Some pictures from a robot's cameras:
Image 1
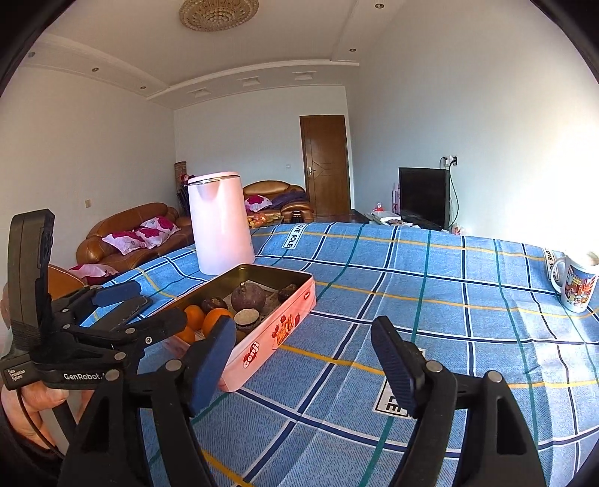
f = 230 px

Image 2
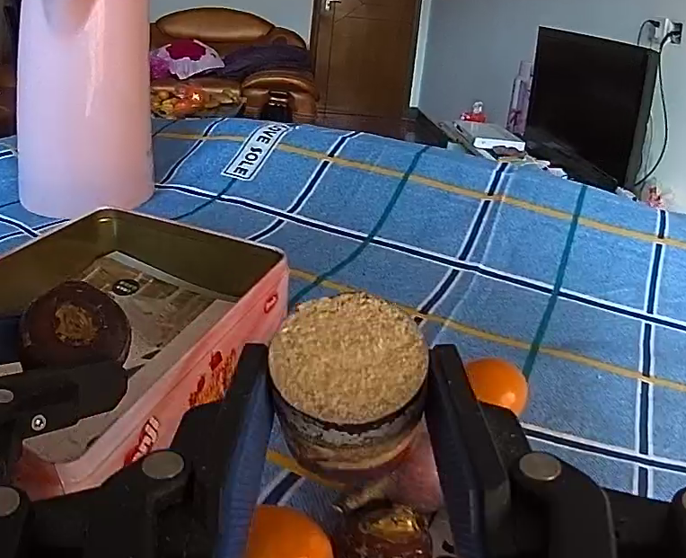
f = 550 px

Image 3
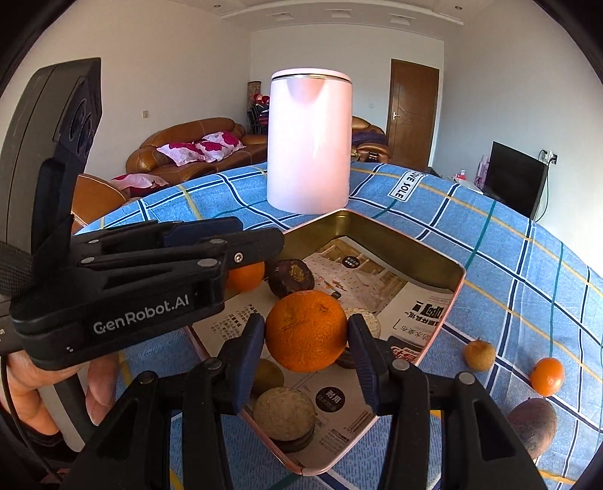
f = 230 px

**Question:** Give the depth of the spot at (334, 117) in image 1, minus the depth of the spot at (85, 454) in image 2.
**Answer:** 147.3 inches

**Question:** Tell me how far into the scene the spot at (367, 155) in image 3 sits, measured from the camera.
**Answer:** 113.1 inches

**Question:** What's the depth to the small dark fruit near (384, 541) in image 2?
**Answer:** 7.3 inches

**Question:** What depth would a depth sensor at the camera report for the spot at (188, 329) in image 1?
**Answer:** 10.0 inches

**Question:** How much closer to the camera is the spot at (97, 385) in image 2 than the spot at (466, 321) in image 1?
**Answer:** 3.7 inches

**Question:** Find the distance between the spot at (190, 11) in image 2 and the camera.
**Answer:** 142.7 inches

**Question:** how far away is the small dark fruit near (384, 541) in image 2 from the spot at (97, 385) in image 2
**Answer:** 4.4 inches

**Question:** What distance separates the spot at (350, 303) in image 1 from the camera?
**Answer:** 13.2 inches

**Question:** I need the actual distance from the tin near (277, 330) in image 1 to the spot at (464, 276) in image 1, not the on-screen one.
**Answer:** 13.5 inches

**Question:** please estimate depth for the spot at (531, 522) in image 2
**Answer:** 2.7 inches

